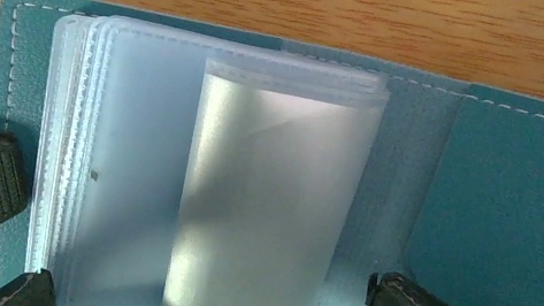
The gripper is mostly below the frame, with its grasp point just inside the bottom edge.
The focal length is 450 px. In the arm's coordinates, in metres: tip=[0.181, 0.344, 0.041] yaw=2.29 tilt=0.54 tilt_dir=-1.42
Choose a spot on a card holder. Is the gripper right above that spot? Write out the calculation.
Card holder: pixel (424, 105)
Going straight down, the gripper lands at: (211, 297)
Gap right in the picture ≈ 0.037 m
Gap up in the picture ≈ 0.041 m
Picture right, in the arm's axes = (cos(yaw), sin(yaw)) = (cos(2.29), sin(2.29)) = (-0.659, 0.752)
Picture up, in the arm's axes = (-sin(yaw), cos(yaw)) = (-0.752, -0.659)
Move = gap right · picture right + gap up · picture up = 0.037 · (-0.659, 0.752) + 0.041 · (-0.752, -0.659) = (-0.055, 0.001) m
Target = tip + move = (0.181, 0.344) + (-0.055, 0.001) = (0.126, 0.345) m
Distance to move = √((-0.055)² + 0.001²) = 0.055 m
Lined up (within 0.02 m)? 0.055 ≥ 0.02, so no
